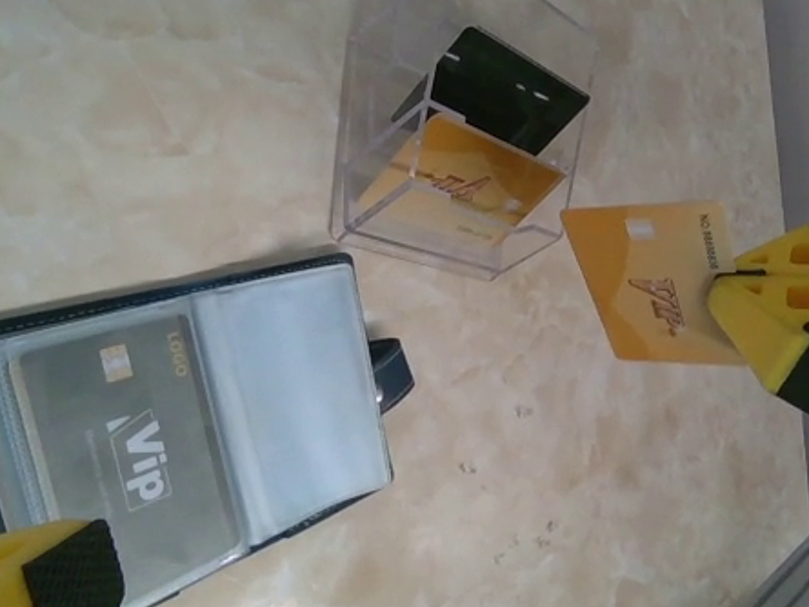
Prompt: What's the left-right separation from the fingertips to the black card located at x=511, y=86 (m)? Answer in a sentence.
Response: To be in line with the black card located at x=511, y=86, the fingertips should slide 0.02 metres to the right.

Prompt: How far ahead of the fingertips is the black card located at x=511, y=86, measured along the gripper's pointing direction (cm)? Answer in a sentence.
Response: The axial distance from the jaws to the black card located at x=511, y=86 is 26 centimetres.

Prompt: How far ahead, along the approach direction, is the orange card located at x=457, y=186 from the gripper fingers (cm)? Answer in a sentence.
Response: Counting only the direction the gripper points, the orange card located at x=457, y=186 is ahead of the jaw tips by 24 centimetres.

